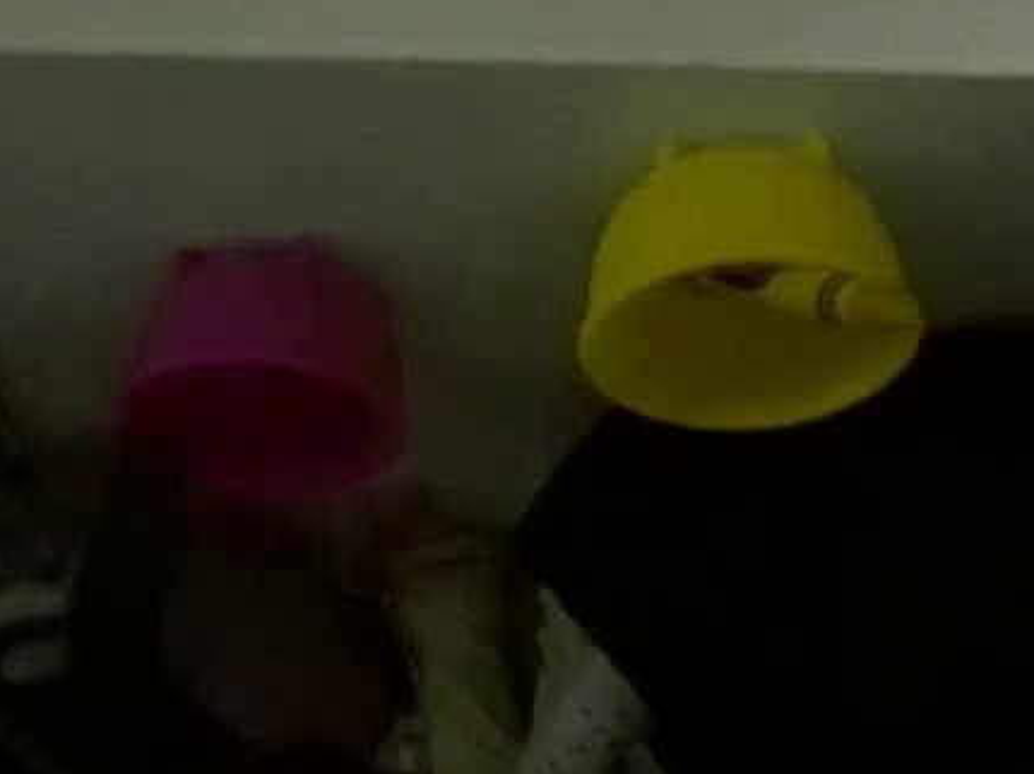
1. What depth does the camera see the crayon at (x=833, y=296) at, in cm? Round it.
about 30 cm
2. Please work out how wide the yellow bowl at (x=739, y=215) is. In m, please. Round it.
about 0.06 m
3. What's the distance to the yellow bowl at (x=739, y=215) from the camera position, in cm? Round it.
about 30 cm
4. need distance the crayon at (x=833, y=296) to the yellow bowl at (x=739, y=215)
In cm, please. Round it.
about 2 cm
